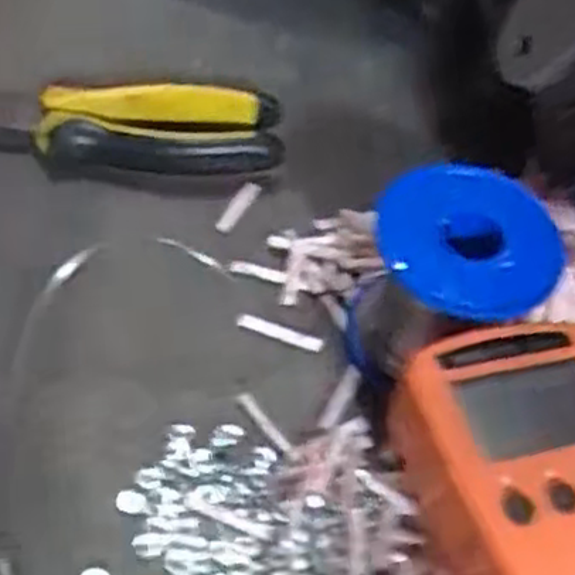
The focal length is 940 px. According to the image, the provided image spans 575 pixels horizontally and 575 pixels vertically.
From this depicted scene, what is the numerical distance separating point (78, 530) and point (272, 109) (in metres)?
0.200

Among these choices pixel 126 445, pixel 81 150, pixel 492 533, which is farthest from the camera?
pixel 81 150

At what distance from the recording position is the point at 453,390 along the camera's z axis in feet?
0.891

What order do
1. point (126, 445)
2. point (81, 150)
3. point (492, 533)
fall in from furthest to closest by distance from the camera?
1. point (81, 150)
2. point (126, 445)
3. point (492, 533)

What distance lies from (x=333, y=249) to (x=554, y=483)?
0.489 ft

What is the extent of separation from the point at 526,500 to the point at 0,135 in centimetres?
26.1

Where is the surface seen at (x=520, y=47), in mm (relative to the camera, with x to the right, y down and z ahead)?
(85, -88, 343)

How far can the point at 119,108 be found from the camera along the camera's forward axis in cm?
41.1

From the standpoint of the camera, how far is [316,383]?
34.3 cm

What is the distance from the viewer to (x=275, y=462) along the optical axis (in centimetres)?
31.7

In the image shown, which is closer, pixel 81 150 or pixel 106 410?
pixel 106 410

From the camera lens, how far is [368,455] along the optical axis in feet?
1.069

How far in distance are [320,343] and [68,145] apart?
0.454ft

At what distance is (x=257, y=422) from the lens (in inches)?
12.91

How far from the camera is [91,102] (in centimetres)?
40.3

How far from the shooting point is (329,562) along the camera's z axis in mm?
293

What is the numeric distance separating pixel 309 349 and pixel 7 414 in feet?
0.364

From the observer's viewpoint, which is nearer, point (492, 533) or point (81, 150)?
point (492, 533)

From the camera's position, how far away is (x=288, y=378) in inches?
13.57

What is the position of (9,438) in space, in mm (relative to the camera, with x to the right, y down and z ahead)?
(-95, 51, 316)

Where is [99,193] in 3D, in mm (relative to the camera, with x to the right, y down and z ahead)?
(-81, -41, 401)

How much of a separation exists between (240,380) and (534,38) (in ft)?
0.534

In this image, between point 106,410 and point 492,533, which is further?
point 106,410
